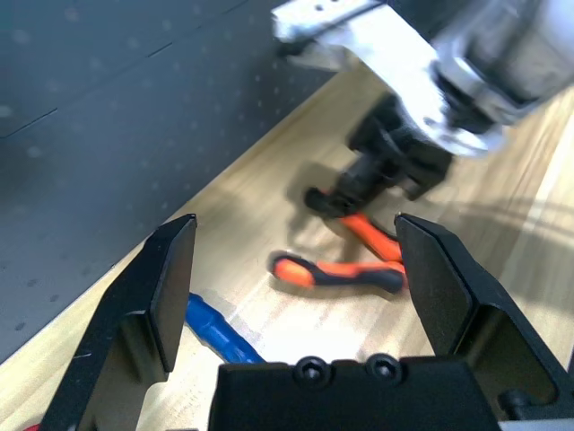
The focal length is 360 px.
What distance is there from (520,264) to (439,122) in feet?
0.557

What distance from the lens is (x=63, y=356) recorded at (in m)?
0.250

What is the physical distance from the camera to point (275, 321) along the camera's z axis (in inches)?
10.24

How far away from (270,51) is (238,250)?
0.176m

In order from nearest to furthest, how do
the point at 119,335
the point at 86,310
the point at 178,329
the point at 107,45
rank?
1. the point at 119,335
2. the point at 178,329
3. the point at 107,45
4. the point at 86,310

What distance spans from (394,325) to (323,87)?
0.944ft

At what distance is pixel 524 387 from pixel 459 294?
0.023 metres

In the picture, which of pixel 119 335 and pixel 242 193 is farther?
pixel 242 193

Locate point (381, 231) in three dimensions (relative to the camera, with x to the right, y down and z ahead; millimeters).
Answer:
(81, 11, 298)

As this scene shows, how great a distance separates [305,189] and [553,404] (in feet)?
0.922

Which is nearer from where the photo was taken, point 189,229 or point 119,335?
point 119,335

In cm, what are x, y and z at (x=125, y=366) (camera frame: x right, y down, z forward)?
(-3.5, 3.2, 7.6)

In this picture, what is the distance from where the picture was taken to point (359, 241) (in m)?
0.301

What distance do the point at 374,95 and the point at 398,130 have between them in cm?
21.5

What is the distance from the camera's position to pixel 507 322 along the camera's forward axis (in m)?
0.077

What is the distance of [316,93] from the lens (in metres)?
0.413

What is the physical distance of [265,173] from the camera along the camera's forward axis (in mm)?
345

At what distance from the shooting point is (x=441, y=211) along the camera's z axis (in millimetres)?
326

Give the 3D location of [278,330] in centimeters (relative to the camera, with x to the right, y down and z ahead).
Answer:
(-0.5, 8.2, 25.6)

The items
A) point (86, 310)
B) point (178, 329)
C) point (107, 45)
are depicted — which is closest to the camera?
point (178, 329)

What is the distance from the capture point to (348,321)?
25.8 cm

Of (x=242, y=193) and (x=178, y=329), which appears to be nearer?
(x=178, y=329)

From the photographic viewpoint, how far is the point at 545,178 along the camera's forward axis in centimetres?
34.5
